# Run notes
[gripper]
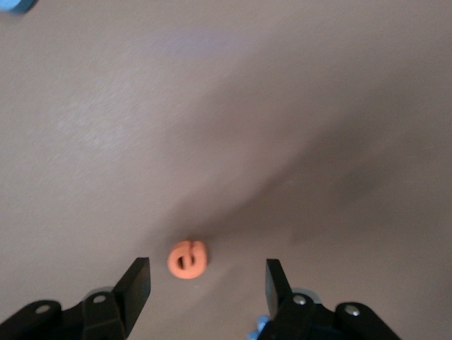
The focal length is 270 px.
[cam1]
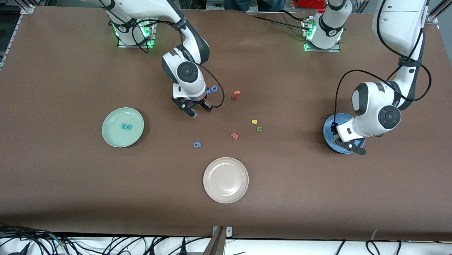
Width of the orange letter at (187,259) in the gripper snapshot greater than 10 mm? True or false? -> true
